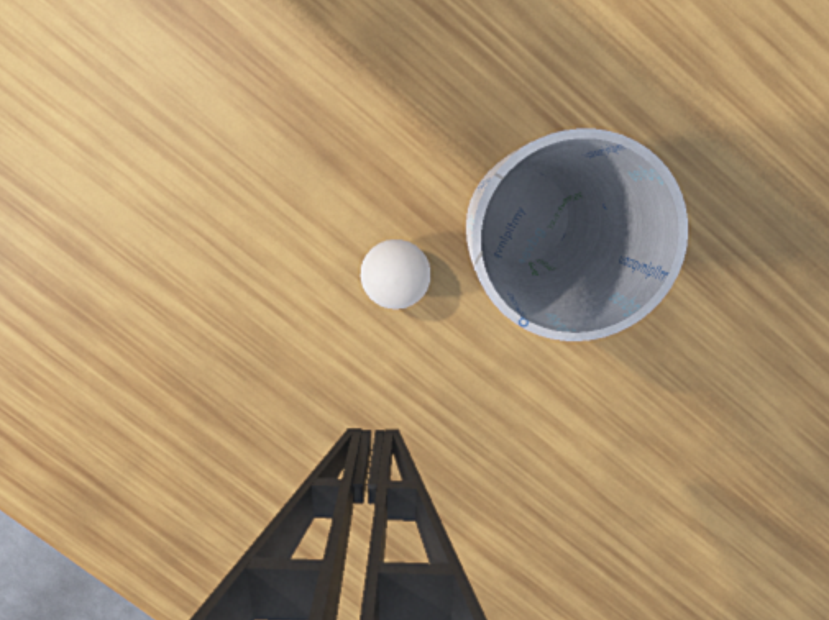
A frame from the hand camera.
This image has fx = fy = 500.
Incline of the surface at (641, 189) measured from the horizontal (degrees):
88 deg
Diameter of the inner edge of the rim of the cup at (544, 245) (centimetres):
7.1 centimetres
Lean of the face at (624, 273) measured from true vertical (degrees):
2 deg
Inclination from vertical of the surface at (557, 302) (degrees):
3 deg
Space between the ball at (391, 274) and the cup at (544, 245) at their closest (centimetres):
2.7 centimetres
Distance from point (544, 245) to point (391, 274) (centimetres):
9.6 centimetres
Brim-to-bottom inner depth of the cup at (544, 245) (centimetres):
11.6 centimetres
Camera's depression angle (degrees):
76 deg
